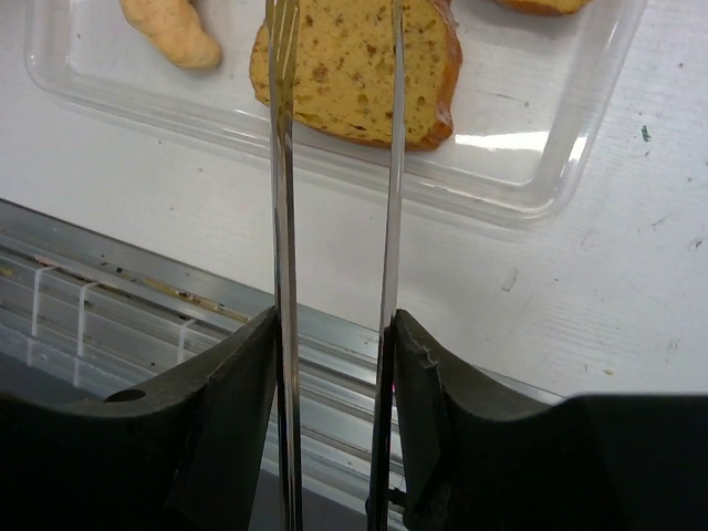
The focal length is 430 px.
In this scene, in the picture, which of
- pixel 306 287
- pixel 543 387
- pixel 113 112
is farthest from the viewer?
pixel 113 112

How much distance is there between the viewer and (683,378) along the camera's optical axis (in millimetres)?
238

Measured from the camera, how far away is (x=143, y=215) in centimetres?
32.4

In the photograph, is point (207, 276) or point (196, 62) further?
point (207, 276)

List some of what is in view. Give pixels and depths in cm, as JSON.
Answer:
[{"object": "metal rail", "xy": [133, 299], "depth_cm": 34.8}, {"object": "brown toast slice", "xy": [354, 55], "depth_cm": 23.3}]

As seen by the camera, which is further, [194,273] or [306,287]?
[194,273]

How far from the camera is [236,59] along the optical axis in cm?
28.2

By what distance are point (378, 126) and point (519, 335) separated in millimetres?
147

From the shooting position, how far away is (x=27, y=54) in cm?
33.0

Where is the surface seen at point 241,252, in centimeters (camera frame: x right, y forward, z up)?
(-7.9, 30.6, 1.4)

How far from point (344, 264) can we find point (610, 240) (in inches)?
6.12

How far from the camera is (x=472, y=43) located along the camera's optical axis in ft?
0.786

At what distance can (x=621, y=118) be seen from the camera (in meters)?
0.226

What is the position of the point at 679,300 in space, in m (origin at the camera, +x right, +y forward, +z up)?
(0.176, 0.232, -0.015)

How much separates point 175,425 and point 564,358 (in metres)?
0.246

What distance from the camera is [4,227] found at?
0.377 meters

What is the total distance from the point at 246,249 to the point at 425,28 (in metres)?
0.178

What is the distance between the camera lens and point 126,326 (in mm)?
353
